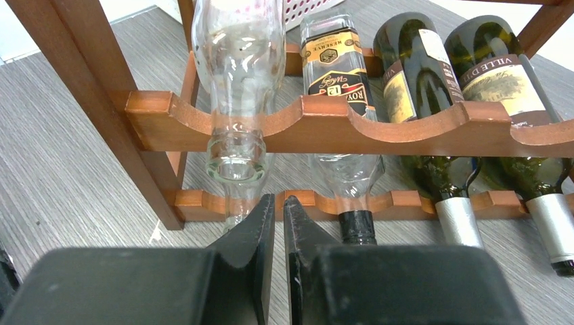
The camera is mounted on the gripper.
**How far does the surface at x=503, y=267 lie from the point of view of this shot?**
27.4 cm

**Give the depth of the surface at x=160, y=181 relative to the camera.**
20.6 cm

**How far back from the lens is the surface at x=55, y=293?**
3.1 cm

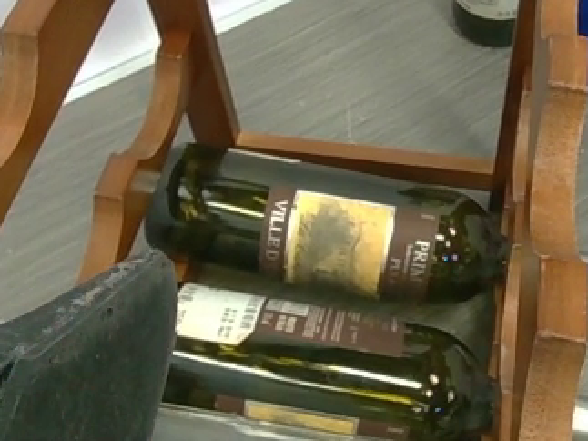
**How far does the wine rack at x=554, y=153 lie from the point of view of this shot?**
26.9 cm

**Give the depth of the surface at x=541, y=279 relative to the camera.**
22.5 cm

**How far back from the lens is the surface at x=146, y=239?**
49.0 cm

